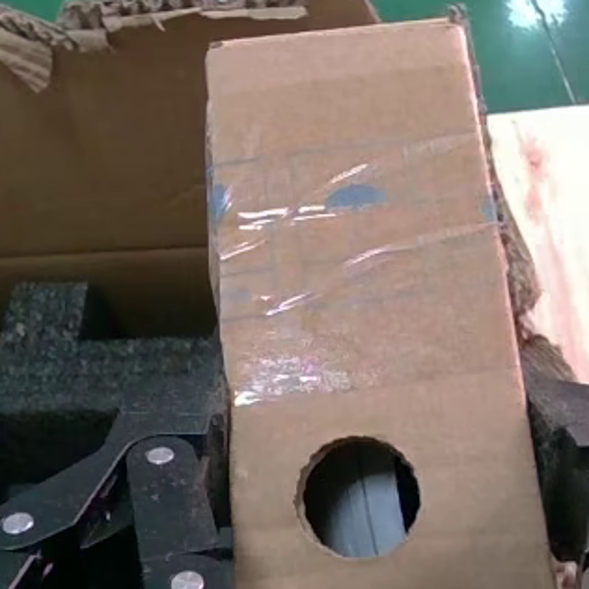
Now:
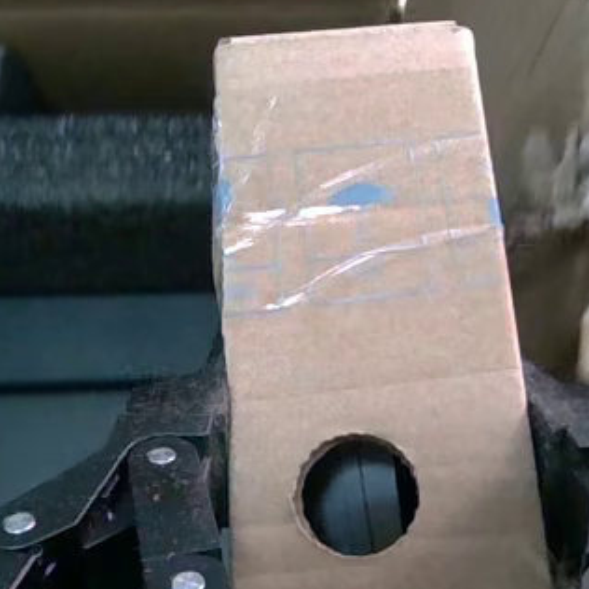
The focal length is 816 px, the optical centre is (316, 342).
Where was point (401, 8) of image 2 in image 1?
hidden
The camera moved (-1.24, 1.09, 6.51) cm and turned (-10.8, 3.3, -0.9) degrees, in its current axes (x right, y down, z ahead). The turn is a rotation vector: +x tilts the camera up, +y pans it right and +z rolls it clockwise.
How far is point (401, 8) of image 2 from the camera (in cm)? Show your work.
Same point in image 1: hidden, so can't triangulate
Estimated depth ≈ 32.5 cm
